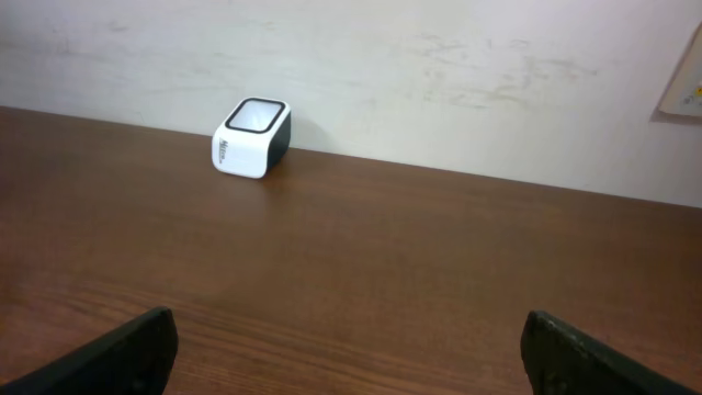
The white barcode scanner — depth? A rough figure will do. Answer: 52 cm
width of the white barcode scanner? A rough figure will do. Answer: 12 cm
